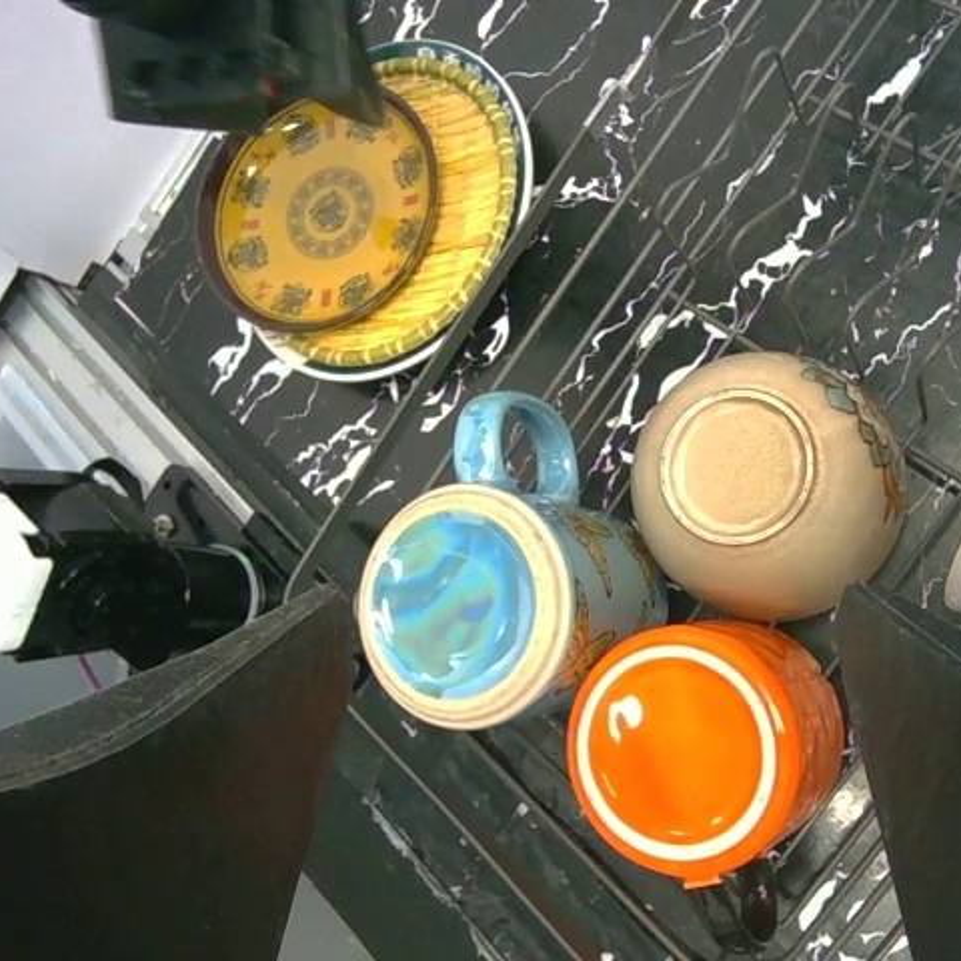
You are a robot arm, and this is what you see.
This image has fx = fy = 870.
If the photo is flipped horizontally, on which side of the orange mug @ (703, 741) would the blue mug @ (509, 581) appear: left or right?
right
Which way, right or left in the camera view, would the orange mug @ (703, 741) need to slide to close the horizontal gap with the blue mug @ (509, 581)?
left
